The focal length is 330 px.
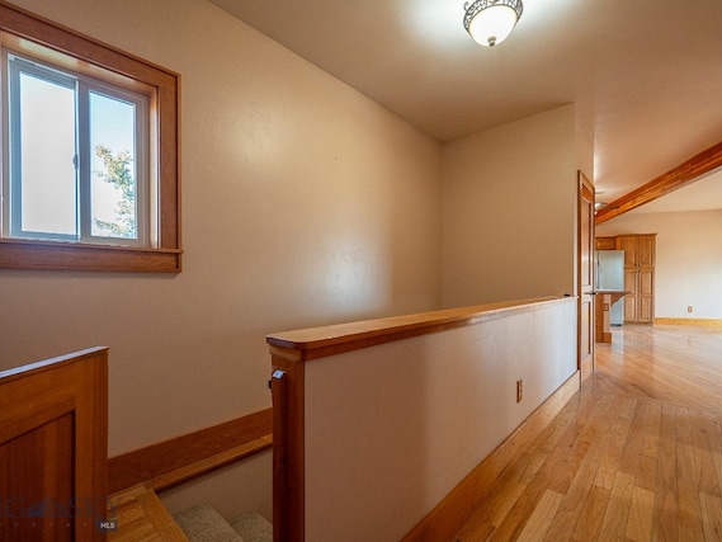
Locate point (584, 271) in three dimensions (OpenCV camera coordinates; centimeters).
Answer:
(221, 0, 319)

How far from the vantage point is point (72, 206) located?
5.00 feet

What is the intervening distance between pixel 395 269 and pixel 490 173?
1.41 metres

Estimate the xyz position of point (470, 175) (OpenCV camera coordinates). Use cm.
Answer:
(117, -102, 350)

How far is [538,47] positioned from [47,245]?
111 inches

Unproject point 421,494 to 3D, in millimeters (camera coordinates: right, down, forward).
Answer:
(220, 801, 1185)

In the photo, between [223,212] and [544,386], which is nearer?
[223,212]

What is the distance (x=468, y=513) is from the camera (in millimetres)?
1406

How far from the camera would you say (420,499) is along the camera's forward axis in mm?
1180

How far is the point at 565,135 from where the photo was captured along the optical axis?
9.33 feet

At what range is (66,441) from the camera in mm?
873

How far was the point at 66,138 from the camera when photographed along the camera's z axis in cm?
151

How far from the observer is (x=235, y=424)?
1.93 meters

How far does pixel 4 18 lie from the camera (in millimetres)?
1297

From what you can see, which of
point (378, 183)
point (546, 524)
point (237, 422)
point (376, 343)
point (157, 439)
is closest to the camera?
point (376, 343)

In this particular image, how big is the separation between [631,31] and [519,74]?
655mm

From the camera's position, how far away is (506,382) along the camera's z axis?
69.6 inches

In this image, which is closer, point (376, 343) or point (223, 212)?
point (376, 343)

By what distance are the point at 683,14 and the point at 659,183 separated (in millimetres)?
3873

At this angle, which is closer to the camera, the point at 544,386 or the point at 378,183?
the point at 544,386

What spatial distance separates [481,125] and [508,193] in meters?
0.74

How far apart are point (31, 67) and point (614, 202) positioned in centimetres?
768

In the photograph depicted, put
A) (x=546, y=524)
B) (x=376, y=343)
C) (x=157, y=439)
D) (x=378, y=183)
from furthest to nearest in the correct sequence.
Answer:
(x=378, y=183) > (x=157, y=439) > (x=546, y=524) > (x=376, y=343)
